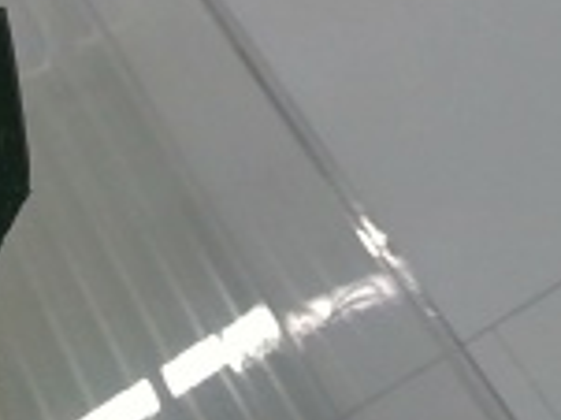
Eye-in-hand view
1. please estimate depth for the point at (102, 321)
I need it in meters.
0.198 meters
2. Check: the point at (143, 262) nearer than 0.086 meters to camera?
nope
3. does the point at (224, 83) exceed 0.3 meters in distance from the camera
nope
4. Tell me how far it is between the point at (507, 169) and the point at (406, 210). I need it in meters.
0.036 meters
